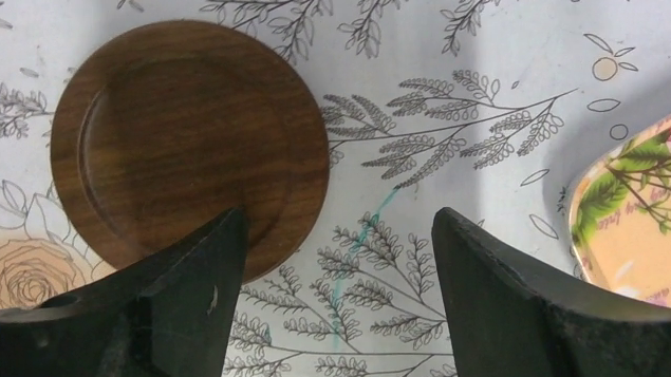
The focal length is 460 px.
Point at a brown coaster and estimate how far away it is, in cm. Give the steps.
Location: (189, 137)
Endpoints: (52, 134), (328, 161)
Size in pixels = sqrt((328 - 52)**2 + (161 - 134)**2) = 277 px
Real size ~ 8.8 cm
Distance from the camera = focal length * real size / size in pixels = 460 * 8.8 / 277 = 14.6 cm
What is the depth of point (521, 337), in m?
0.076
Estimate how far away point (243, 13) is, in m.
0.147
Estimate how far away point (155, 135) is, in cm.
14.8
